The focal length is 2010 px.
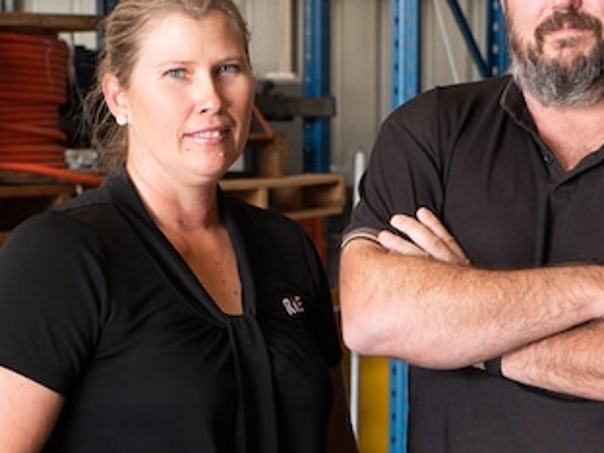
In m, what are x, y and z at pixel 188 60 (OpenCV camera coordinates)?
(-0.18, -0.26, 3.16)

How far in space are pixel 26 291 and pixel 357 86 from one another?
9598 millimetres

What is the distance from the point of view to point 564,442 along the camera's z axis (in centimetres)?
323

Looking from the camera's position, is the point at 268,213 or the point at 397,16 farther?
the point at 397,16

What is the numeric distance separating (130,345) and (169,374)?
0.07 m

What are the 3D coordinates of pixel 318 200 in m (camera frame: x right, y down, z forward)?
(0.07, -0.12, 8.93)

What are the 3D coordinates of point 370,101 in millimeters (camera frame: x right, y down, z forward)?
(425, -770, 12468)

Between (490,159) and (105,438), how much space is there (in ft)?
2.78

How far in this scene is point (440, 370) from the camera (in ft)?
11.1

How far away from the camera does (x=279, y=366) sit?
3.16 meters

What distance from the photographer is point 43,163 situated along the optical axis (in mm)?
7737

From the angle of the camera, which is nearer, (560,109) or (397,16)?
(560,109)

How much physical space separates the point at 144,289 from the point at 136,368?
121 millimetres

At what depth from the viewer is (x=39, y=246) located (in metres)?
2.99

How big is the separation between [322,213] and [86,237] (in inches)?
231

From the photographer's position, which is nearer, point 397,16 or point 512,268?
point 512,268

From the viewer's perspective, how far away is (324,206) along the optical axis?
352 inches

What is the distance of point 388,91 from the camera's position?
1233cm

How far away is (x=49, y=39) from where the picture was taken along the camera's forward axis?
7879mm

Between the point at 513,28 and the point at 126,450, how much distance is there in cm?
97

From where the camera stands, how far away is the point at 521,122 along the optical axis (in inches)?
134
